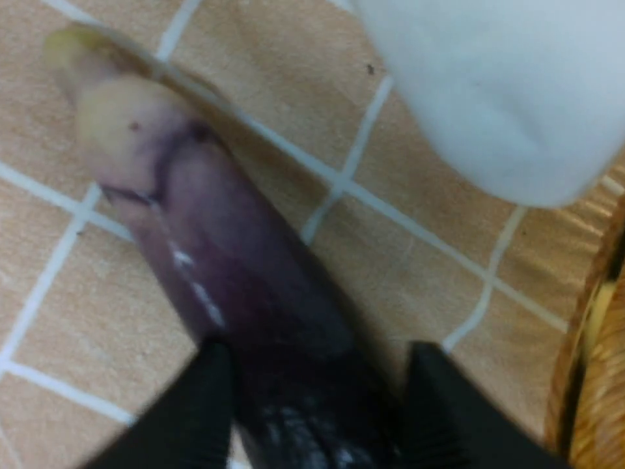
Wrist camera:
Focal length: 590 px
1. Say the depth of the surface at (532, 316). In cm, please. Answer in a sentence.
The surface at (532, 316) has a depth from the camera of 15.3 cm.
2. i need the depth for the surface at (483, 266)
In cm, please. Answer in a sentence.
The surface at (483, 266) appears at a camera distance of 14.9 cm.
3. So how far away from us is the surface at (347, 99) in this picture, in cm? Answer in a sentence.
Relative to the camera, the surface at (347, 99) sits at a depth of 13.7 cm.
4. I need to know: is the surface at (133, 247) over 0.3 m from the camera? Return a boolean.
False
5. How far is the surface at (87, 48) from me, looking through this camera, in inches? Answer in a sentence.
From the viewpoint of this photo, the surface at (87, 48) is 4.6 in away.
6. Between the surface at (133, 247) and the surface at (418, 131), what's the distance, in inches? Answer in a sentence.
The actual distance between the surface at (133, 247) and the surface at (418, 131) is close to 2.8 in.
